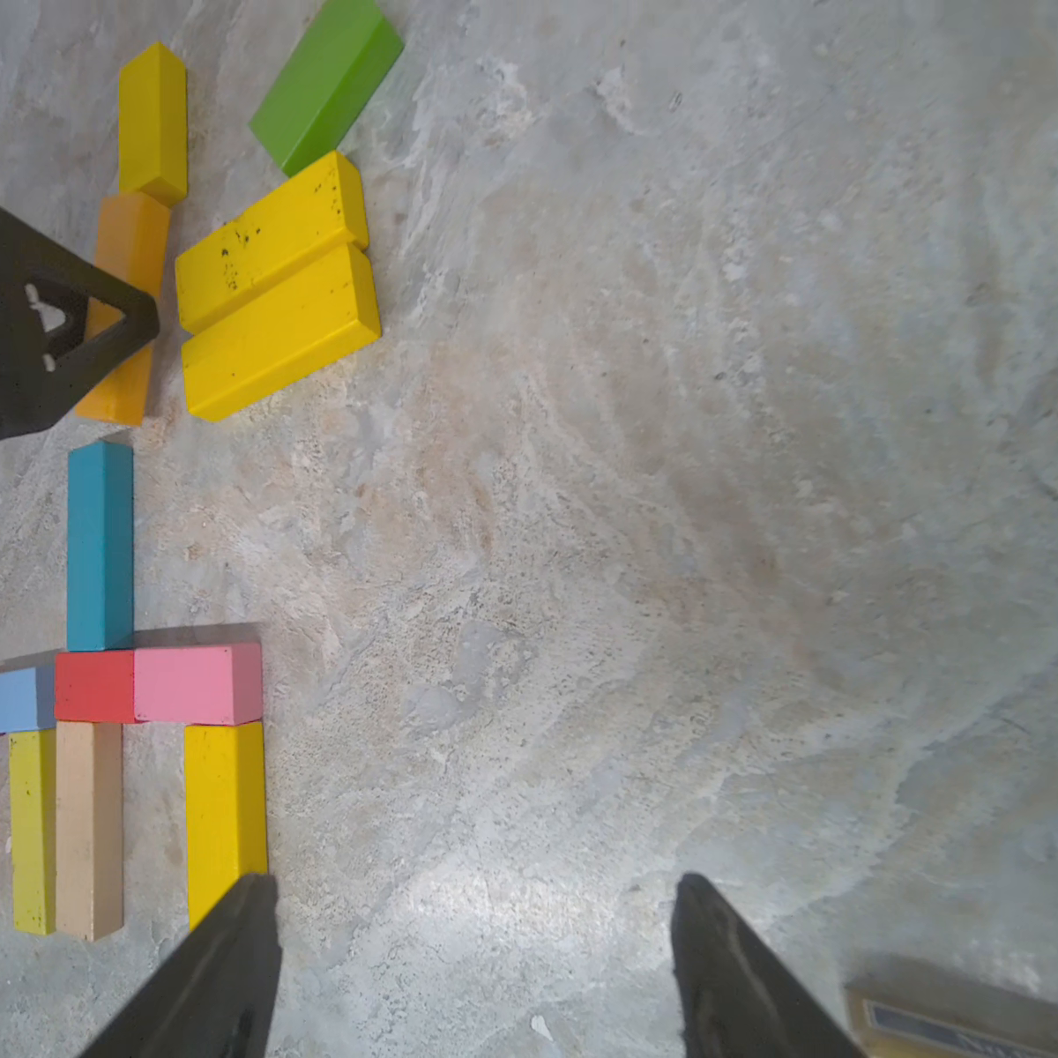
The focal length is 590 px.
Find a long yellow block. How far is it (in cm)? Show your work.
Position in the image: (225, 751)
Endpoints: (187, 825), (265, 823)
Span in pixels = √((265 - 187)² + (825 - 823)²) = 78 px
Actual span ≈ 3.1 cm
Distance = focal length · actual span / span in pixels = 590 · 3.1 / 78 = 23.4 cm
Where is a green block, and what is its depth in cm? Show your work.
Position in the image: (348, 49)
Endpoints: (288, 60), (361, 109)
Span in pixels = √((361 - 288)² + (109 - 60)²) = 88 px
Actual span ≈ 3.3 cm
Distance = focal length · actual span / span in pixels = 590 · 3.3 / 88 = 22.1 cm
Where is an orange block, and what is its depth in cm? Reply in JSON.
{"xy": [131, 214], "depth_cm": 26.5}
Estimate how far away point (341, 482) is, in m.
0.224
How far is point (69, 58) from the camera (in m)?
0.331
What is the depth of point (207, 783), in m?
0.230
